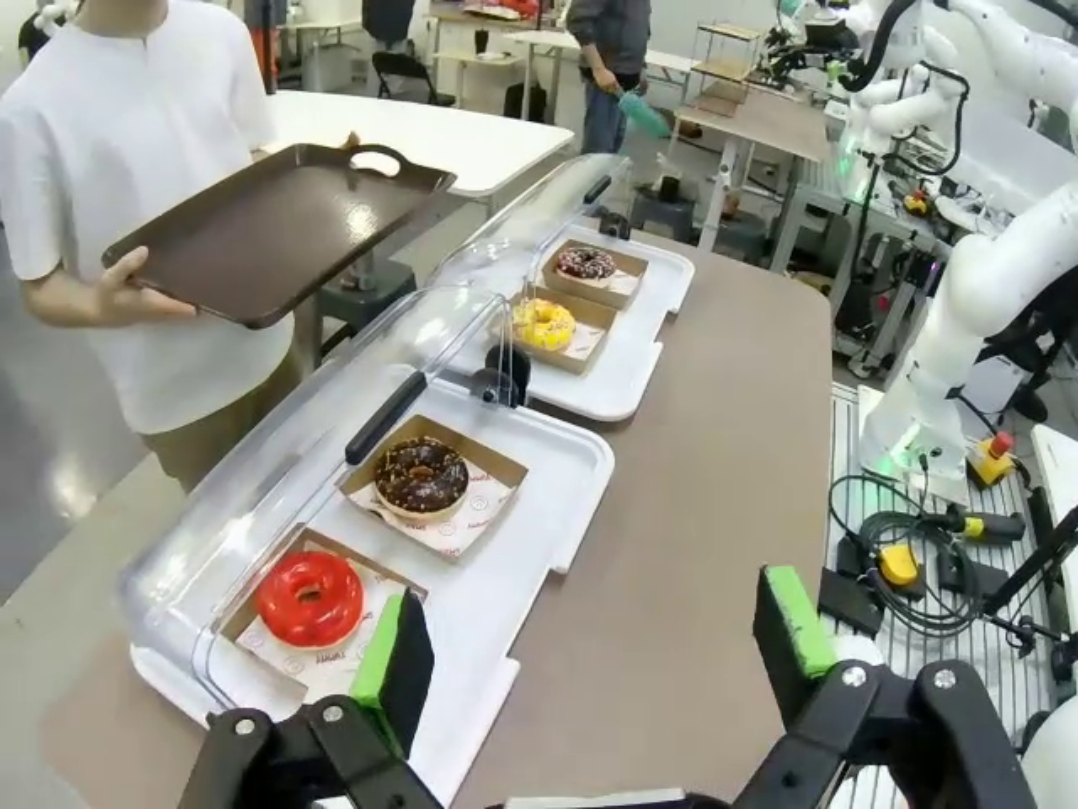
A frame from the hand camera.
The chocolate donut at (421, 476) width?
8.9 cm.
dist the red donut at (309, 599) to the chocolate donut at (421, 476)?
16.7 cm.
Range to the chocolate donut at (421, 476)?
58.2 cm.
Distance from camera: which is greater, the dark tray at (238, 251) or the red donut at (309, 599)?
The dark tray.
